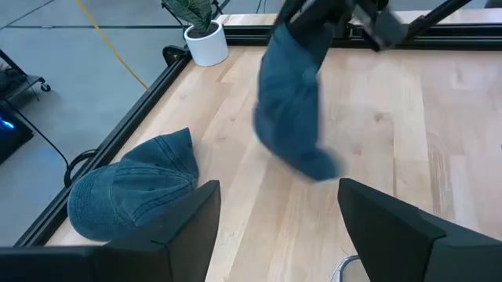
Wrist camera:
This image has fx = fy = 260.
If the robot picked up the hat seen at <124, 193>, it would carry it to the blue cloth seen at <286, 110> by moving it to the right in the frame.
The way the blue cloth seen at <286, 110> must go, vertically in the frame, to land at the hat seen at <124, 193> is down.
